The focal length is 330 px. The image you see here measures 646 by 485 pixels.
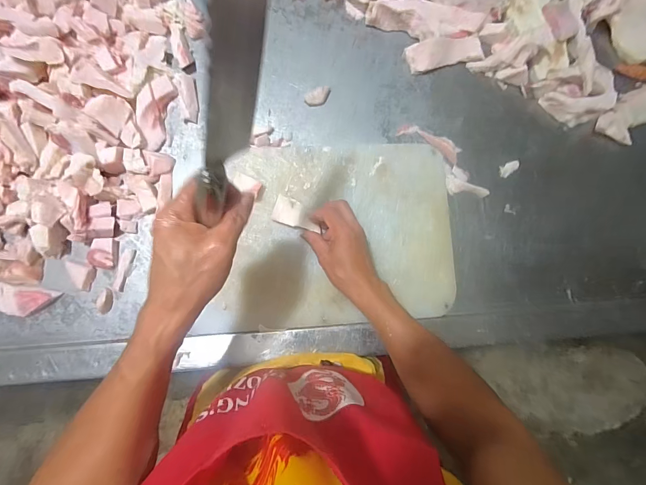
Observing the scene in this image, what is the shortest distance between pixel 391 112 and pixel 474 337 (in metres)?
0.410

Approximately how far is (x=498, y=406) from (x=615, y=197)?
549mm

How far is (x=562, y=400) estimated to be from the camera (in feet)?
4.689

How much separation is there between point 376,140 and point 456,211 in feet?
0.618

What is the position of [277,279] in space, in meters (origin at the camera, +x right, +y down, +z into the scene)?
(-0.073, 0.058, 0.528)

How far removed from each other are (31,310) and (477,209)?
0.732m

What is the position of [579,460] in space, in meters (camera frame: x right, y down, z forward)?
(1.072, 0.906, 1.413)

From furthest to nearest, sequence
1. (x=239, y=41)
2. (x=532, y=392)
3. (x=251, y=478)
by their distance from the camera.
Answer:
(x=532, y=392), (x=251, y=478), (x=239, y=41)

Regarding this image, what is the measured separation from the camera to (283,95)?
22.20 inches

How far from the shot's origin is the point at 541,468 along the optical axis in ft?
1.052

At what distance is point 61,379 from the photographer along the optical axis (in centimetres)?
49.3

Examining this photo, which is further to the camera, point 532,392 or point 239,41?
point 532,392

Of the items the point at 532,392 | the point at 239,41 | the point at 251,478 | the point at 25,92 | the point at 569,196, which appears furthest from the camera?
the point at 532,392

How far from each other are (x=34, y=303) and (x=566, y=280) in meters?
0.872

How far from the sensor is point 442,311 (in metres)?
0.549

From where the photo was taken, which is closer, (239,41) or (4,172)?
(239,41)

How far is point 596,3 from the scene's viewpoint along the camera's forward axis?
59.8 centimetres

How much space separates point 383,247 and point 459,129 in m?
0.262

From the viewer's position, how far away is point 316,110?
0.570 meters

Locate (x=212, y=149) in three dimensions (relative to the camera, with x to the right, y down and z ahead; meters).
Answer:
(-0.086, -0.073, 0.252)

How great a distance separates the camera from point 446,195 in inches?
22.06

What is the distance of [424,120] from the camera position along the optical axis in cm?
58.4
